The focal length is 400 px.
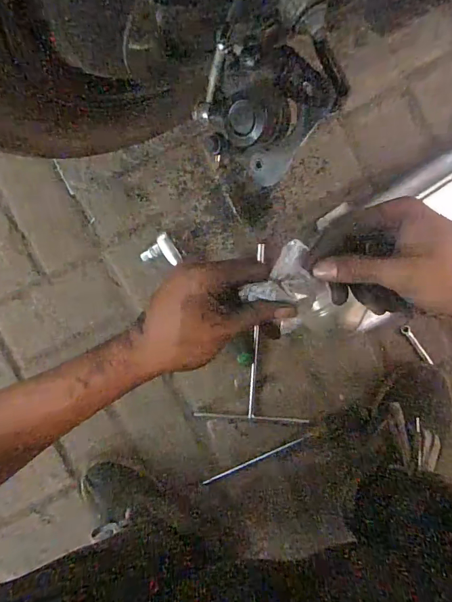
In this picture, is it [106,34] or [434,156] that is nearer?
[106,34]

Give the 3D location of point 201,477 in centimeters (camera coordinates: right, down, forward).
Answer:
(-3.9, 28.7, 64.6)

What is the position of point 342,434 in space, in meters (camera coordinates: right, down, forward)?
(0.181, 0.207, 0.616)

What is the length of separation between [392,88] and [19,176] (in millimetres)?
591

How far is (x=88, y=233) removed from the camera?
635 mm

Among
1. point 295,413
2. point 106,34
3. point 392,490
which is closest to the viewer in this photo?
point 106,34

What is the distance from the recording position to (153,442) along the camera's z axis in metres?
0.65

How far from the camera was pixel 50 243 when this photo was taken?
0.64m

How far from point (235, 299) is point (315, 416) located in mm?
374

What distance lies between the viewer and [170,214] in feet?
2.07

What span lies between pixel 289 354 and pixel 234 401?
0.393 ft

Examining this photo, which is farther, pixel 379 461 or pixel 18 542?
pixel 18 542

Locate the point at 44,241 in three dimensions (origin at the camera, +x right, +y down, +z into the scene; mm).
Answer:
(-291, -96, 637)

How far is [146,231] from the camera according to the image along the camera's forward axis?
636 millimetres

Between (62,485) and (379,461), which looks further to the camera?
(62,485)

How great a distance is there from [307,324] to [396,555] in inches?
13.31

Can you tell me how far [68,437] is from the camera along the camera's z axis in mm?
647

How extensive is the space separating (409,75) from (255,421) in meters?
0.60

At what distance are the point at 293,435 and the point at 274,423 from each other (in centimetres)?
3.5

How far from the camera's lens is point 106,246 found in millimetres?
639

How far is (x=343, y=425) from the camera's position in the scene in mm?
618

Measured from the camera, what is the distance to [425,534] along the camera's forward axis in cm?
52.5

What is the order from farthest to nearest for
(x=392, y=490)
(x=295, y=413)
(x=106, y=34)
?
(x=295, y=413) > (x=392, y=490) > (x=106, y=34)
